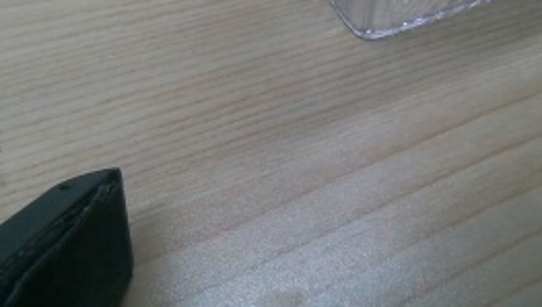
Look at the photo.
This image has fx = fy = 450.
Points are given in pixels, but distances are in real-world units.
The segment joining the spot at pixel (163, 287) and the spot at pixel (229, 256) has a length of 1.6 cm.
The segment joining the spot at pixel (301, 73) and the spot at pixel (235, 161) has a length of 3.3 cm.
The segment joining the spot at pixel (221, 120) and the spot at pixel (444, 134) has a length of 6.0 cm.
The distance between the lens and the spot at pixel (163, 287) is 10.3 cm.
